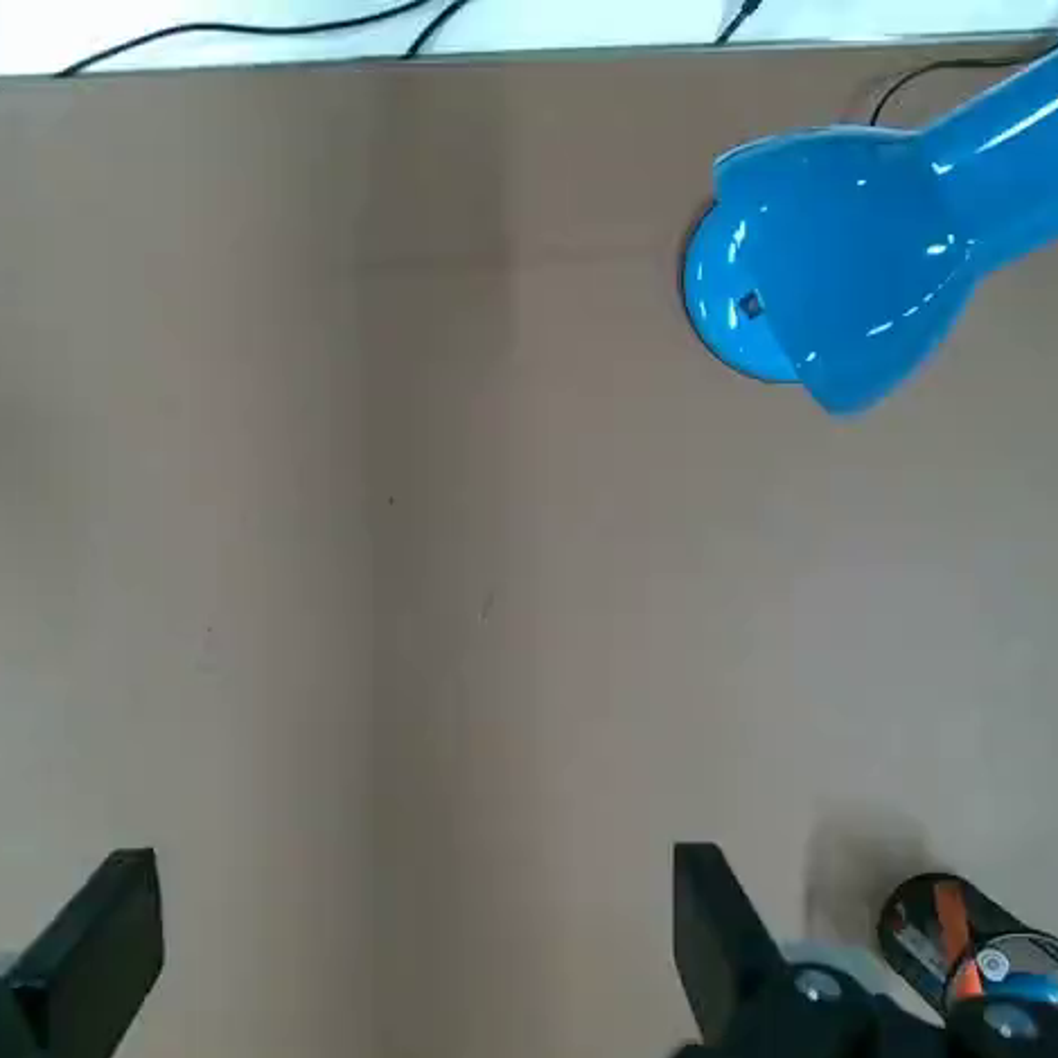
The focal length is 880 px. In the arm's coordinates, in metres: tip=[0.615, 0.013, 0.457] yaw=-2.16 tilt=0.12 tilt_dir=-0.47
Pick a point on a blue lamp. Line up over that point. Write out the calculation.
Blue lamp: pixel (842, 247)
Going straight down, the gripper lands at: (472, 624)
Offset right in the picture ≈ 0.128 m
Offset up in the picture ≈ 0.152 m
Picture right, in the arm's axes = (cos(yaw), sin(yaw)) = (cos(-2.16), sin(-2.16)) = (-0.556, -0.831)
Picture up, in the arm's axes = (-sin(yaw), cos(yaw)) = (0.831, -0.556)
Move = offset right × picture right + offset up × picture up = 0.128 × (-0.556, -0.831) + 0.152 × (0.831, -0.556) = (0.055, -0.191) m
New position = tip + move = (0.615, 0.013) + (0.055, -0.191) = (0.670, -0.178) m
Distance to move = √(0.055² + (-0.191)²) = 0.199 m
Lined up to begin with (within 0.02 m)? 0.199 ≥ 0.02, so no
